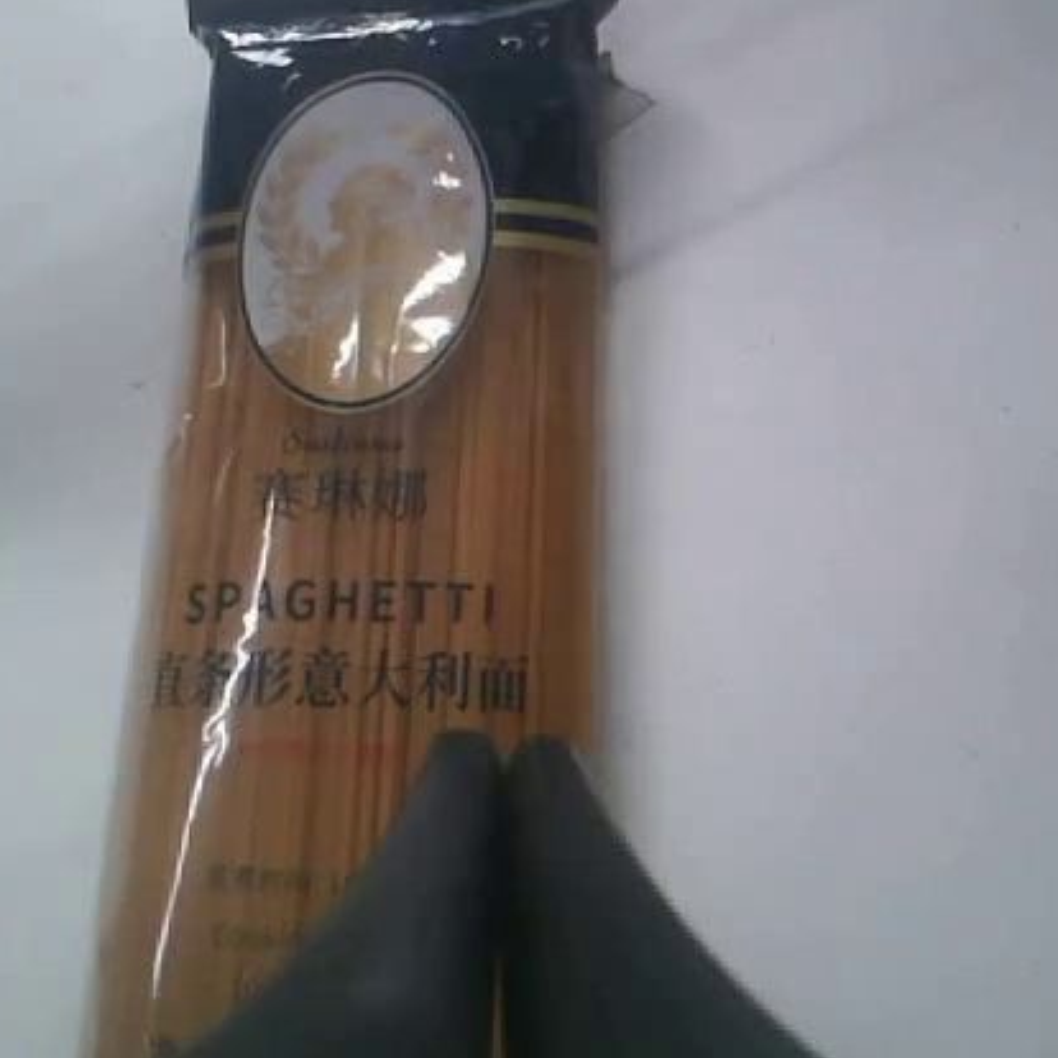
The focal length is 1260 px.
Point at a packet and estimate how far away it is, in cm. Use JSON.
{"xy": [369, 576], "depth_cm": 22.9}
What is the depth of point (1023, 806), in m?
0.22
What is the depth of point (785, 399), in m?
0.25
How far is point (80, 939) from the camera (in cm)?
24.6
